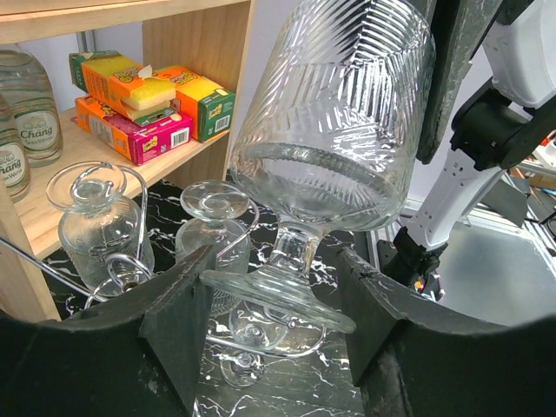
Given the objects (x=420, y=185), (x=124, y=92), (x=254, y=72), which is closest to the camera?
(x=124, y=92)

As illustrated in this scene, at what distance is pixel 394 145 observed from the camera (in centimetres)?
11.2

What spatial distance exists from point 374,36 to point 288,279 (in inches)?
3.43

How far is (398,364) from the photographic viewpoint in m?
0.074

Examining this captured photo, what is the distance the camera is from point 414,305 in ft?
0.275

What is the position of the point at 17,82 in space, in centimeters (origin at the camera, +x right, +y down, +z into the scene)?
(-27.9, -13.8, 35.7)

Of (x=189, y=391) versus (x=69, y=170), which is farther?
(x=69, y=170)

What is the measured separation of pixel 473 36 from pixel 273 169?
9.5 centimetres

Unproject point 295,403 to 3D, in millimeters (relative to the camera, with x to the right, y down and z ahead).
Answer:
(25, 287, 504)

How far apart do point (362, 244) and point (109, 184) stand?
62.7 cm

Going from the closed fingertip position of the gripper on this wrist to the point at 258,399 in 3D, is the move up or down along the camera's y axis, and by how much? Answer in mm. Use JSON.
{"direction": "down", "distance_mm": 257}

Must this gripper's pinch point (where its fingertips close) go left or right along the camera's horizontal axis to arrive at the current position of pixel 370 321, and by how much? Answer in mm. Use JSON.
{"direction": "right", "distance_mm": 28}

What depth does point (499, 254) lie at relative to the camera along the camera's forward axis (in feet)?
2.884

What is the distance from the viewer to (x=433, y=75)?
133mm

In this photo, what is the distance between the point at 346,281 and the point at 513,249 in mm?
995

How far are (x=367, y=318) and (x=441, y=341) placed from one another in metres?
0.045

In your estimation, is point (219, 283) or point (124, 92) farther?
point (124, 92)

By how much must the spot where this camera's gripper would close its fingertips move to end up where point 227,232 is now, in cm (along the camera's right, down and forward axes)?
(-4.2, -0.2, 13.7)

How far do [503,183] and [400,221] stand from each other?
543 mm

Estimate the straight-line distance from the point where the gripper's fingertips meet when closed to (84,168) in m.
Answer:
0.204

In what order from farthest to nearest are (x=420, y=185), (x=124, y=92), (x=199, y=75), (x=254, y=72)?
(x=420, y=185) → (x=254, y=72) → (x=199, y=75) → (x=124, y=92)

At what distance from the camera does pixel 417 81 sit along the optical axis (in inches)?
4.83

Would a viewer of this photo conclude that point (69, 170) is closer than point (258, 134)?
No

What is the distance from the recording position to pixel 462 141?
18.75 inches

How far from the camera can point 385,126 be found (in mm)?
111

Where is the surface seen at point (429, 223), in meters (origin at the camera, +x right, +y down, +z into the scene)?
(0.260, 0.021, 0.583)

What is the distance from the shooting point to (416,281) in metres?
0.691
